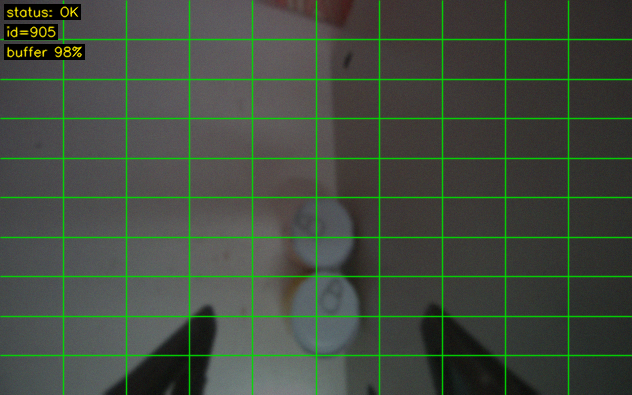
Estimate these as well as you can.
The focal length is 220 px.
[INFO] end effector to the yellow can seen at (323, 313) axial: 9 cm.
